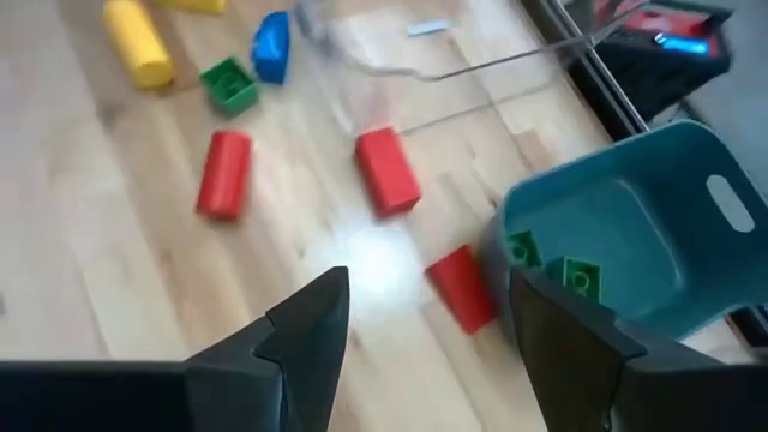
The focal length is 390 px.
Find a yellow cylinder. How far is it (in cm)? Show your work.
Location: (142, 52)
Opposite edges: (118, 52), (156, 33)
Span in pixels = sqrt((156 - 118)^2 + (52 - 33)^2) = 42 px
Real span ≈ 3.1 cm
Depth = focal length * real span / span in pixels = 390 * 3.1 / 42 = 28.8 cm
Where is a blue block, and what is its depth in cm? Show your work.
Location: (270, 49)
Opposite edges: (253, 43), (289, 48)
Span in pixels = sqrt((289 - 253)^2 + (48 - 43)^2) = 36 px
Real span ≈ 2.7 cm
Depth = focal length * real span / span in pixels = 390 * 2.7 / 36 = 29.2 cm
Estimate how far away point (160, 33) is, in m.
0.325
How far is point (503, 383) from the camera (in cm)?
29.2
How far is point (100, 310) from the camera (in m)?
0.259
